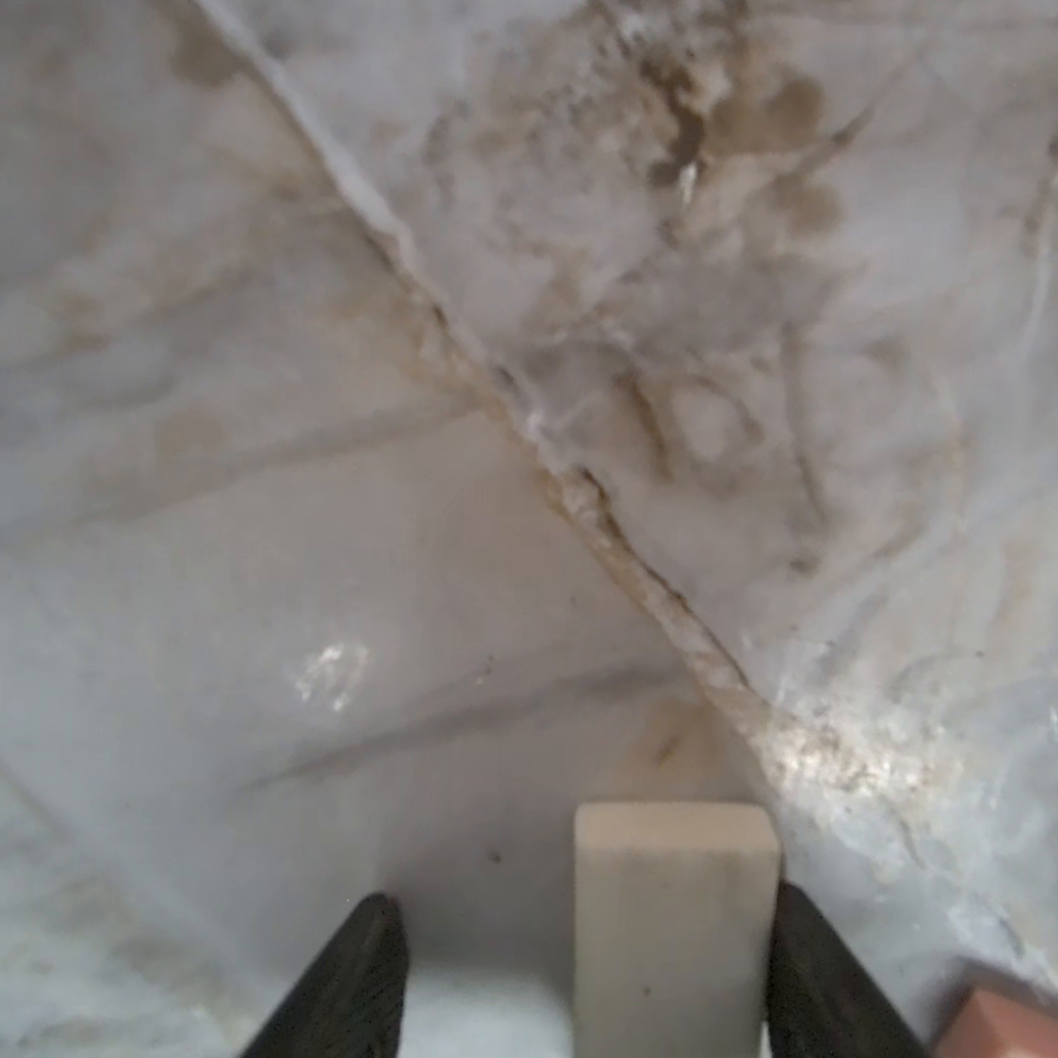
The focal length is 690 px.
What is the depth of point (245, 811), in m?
0.092
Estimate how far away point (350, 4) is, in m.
0.069
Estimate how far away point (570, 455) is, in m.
0.080
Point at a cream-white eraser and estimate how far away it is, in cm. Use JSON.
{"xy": [674, 862], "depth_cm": 8.4}
